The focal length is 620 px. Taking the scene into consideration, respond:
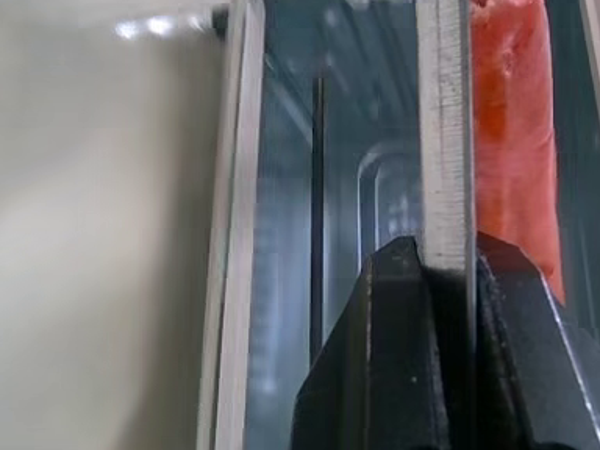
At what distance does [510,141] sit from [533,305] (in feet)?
0.174

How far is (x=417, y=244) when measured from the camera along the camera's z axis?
0.252 ft

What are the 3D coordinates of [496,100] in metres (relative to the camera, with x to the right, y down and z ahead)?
(0.036, -0.023, 0.110)

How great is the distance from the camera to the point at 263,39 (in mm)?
289

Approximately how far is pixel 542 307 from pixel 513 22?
0.219 ft

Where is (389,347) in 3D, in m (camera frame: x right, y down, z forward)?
(0.009, 0.012, 0.063)

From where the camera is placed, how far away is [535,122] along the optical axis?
0.114 m

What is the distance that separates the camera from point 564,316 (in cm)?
6.7

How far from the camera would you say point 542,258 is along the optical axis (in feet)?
0.370

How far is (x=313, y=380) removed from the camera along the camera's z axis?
6.5 cm

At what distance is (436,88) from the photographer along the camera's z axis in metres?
0.071

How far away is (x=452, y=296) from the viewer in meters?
0.070

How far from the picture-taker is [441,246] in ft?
0.233

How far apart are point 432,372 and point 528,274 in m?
0.019

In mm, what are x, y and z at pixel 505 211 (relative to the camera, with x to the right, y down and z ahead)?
(38, -2, 109)
